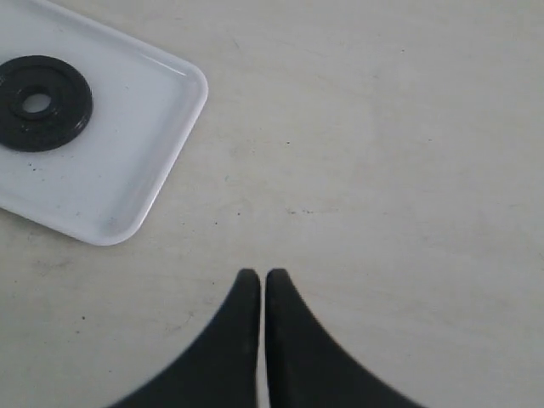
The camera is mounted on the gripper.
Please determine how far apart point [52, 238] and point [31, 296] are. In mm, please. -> around 46 mm
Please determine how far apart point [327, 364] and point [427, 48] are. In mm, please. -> around 488 mm
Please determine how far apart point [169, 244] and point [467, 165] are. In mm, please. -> around 310 mm
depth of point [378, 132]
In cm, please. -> around 43.3 cm
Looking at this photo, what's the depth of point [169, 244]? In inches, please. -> around 13.9 in
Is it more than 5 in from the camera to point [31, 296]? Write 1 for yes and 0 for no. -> 1
